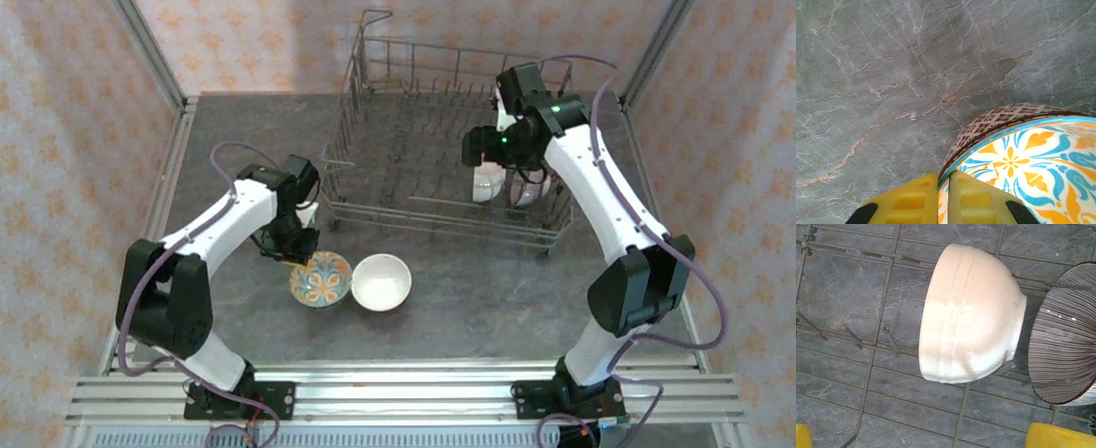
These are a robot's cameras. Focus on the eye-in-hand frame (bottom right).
Q: Forward distance along the gripper's pointing direction, fingertips to the striped bowl @ (x=1080, y=337), in centimeters?
A: Still 13.9cm.
Q: What is the lateral distance, with direction, from the gripper tips to the cream bowl @ (x=971, y=324), in centimeters?
A: Just about 3.4cm right.
Q: Is the striped bowl @ (x=1080, y=337) found on the right side of the jaws from the camera's view? (yes/no)
A: yes
Q: Relative to the claw's center line in the wrist camera, how far up or down is the cream bowl @ (x=971, y=324), in centimeters?
A: Approximately 0.8cm up.
Q: I need the approach-axis distance from the fingertips to the cream bowl @ (x=971, y=324). Measure in centimeters.
A: The cream bowl @ (x=971, y=324) is 8.5cm ahead.
